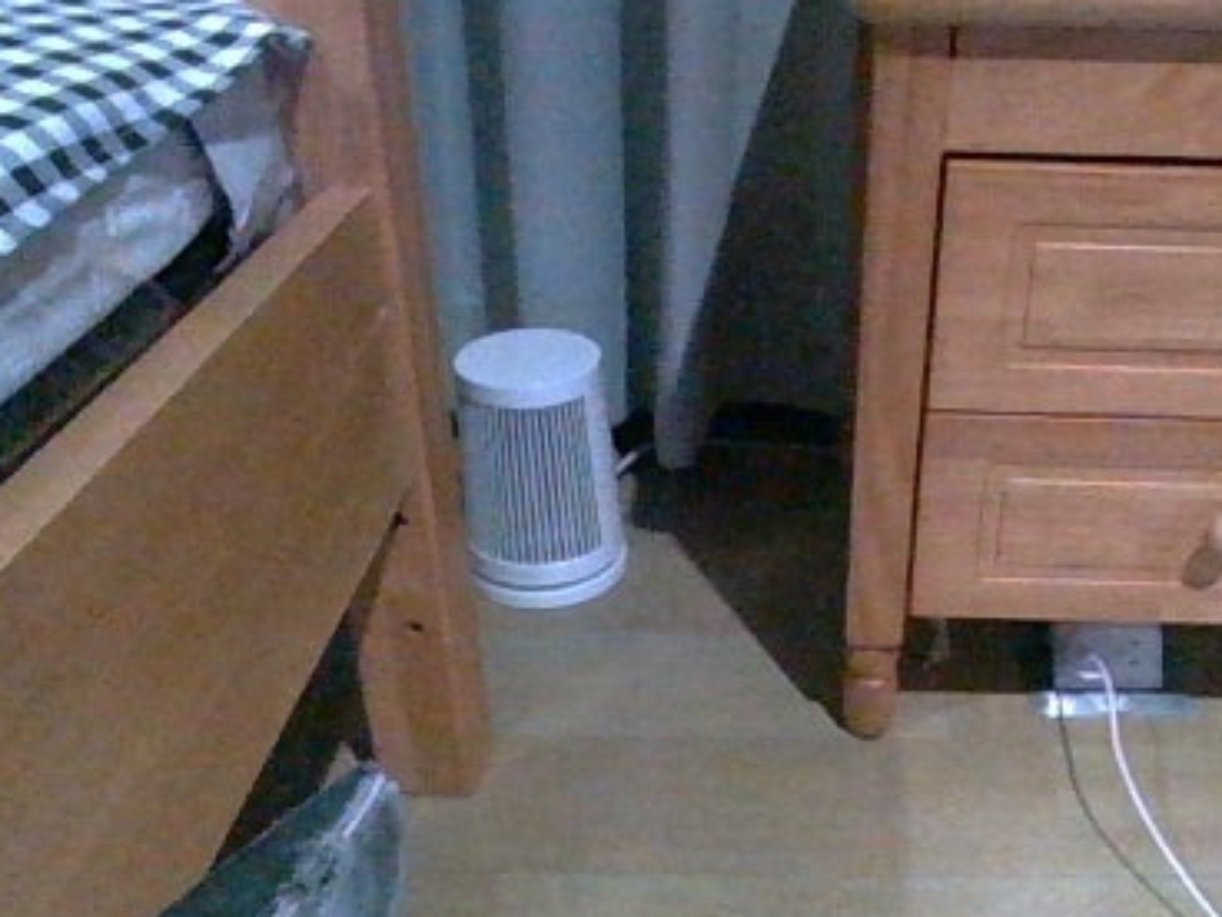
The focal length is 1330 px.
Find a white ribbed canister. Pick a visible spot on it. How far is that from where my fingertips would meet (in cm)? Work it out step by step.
Where the fingertips would meet: pixel (926, 825), depth ~ 10.2 cm
White ribbed canister: pixel (539, 463), depth ~ 101.6 cm
Forward = object depth - fingertip depth = 101.6 - 10.2 = 91.4 cm
Right of the fingertips ~ -21.6 cm
Down from the fingertips ~ -8.4 cm
Distance = sqrt(forward**2 + right**2 + down**2) = sqrt(91.4**2 + (-21.6)**2 + (-8.4)**2) = 94.3 cm
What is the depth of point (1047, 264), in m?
0.74
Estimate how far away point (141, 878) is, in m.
0.43
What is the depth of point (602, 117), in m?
1.08
